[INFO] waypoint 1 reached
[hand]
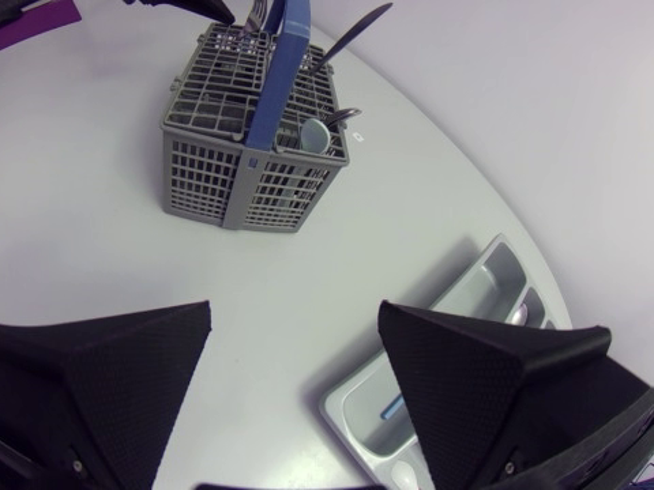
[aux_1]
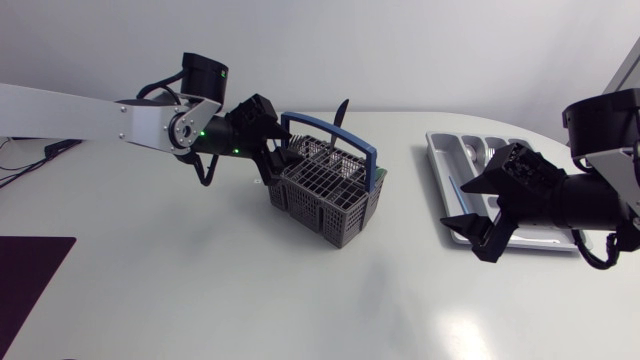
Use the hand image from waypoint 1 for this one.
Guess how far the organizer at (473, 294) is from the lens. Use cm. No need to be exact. 41
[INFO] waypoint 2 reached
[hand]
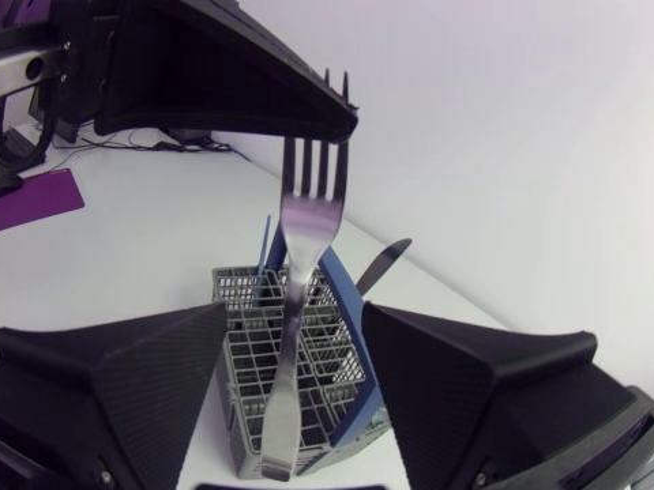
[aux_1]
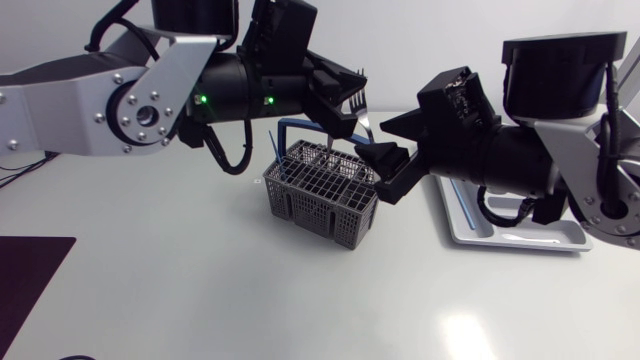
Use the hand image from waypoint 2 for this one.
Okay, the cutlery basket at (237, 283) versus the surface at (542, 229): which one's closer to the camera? cutlery basket at (237, 283)
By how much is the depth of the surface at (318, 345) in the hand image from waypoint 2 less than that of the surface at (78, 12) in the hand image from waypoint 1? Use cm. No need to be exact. 8
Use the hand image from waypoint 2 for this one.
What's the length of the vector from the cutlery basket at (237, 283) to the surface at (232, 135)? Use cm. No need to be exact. 82
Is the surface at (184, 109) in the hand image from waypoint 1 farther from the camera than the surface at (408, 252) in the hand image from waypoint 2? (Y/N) N
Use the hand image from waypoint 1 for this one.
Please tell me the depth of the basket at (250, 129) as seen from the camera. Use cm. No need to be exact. 20
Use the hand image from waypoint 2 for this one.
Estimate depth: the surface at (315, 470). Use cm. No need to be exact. 26
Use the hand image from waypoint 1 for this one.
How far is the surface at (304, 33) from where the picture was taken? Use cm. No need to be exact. 15
